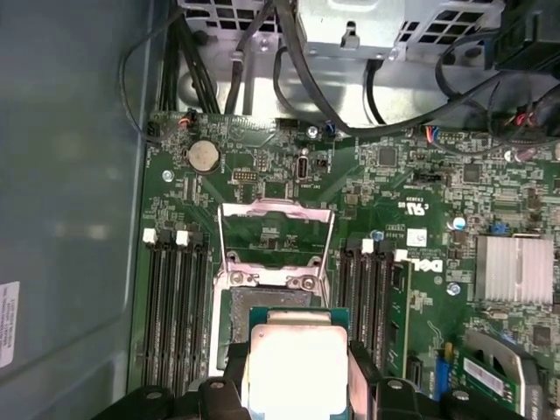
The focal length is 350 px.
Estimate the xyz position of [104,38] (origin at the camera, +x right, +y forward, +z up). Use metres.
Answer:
(-0.089, 0.175, 0.089)

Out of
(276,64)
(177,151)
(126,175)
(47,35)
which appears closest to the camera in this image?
(47,35)

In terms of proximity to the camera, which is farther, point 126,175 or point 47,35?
point 126,175

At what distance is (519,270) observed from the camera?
8.63 inches

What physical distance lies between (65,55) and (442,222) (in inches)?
9.05

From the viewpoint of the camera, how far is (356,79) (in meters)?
0.250

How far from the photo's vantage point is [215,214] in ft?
0.758

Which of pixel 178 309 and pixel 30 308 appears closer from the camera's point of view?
pixel 30 308

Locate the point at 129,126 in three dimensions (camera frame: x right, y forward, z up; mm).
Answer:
(-91, 212, 53)

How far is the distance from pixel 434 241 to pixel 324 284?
0.261 feet

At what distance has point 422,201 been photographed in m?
0.232

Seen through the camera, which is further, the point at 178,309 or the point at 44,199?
the point at 178,309

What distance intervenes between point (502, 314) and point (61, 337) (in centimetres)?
25.5

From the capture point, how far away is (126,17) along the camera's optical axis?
197mm

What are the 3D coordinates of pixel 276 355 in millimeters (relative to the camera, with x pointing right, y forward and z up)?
(-1, 148, -61)

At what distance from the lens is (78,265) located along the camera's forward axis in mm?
166

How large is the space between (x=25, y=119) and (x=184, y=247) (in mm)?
113

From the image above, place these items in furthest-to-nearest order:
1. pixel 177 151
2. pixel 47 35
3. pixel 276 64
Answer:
pixel 177 151 > pixel 276 64 > pixel 47 35

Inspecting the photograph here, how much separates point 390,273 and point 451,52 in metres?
0.168

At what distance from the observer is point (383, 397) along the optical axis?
10.0 centimetres

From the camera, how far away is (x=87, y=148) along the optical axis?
16.7 centimetres

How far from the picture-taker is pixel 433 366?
8.95 inches

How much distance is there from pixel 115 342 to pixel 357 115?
0.721ft
